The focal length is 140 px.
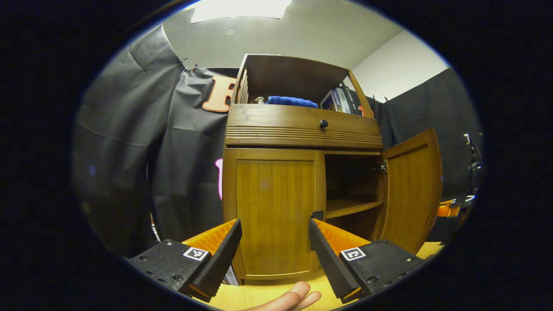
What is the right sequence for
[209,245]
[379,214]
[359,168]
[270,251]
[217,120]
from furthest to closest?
[217,120], [359,168], [379,214], [270,251], [209,245]

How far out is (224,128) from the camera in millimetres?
701

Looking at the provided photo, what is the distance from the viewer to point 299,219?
1.035ft

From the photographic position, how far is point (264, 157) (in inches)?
12.94

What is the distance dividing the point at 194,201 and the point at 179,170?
0.578 feet

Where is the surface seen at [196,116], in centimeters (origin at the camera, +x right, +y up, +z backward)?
(-41.5, 24.5, -61.3)

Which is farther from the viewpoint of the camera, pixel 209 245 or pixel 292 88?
pixel 292 88

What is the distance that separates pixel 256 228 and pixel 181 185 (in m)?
0.430

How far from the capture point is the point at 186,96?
0.586 metres

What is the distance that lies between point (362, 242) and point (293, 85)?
2.731ft

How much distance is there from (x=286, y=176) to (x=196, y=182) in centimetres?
46.9

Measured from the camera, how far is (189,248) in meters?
0.063

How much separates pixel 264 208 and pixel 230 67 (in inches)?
39.26

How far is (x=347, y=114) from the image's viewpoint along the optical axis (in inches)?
15.75

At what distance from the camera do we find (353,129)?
0.383 m

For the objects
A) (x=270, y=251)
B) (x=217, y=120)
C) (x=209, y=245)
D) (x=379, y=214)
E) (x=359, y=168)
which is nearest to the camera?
(x=209, y=245)

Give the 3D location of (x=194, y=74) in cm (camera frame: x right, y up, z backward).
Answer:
(-54.8, 63.7, -65.1)

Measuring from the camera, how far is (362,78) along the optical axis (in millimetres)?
1250

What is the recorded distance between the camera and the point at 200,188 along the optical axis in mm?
579

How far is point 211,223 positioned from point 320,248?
2.174 ft

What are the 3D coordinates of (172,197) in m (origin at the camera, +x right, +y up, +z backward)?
(-0.447, -0.194, -0.457)

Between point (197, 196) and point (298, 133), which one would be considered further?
point (197, 196)
